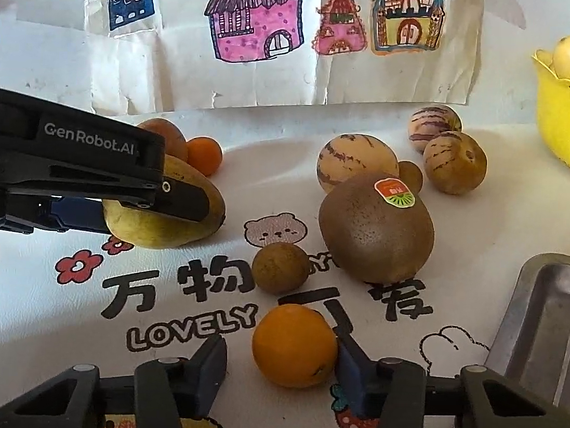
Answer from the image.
1. I need the small brown fruit at (455,159) at the yellow fruit at (294,342). Do I move it left or right in the picture?
left
2. Judging by depth from the camera, is the yellow fruit at (294,342) closer or farther than the small brown fruit at (455,159)?
closer
3. Hey, quick question: would the kiwi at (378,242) be narrow enough for the gripper if the fingers open to 10 cm? Answer yes or no.
yes
4. The spot occupied by the kiwi at (378,242) is where the small brown fruit at (455,159) needs to end up; what move in the camera's left/right, up/down and forward/back directions gets it there? Answer in cm. No need to be exact. Use signs: + is right and up and forward.
(-8, -6, -7)
5. If someone slid the kiwi over to the yellow fruit at (294,342), would it travel up or down in the frame?
down
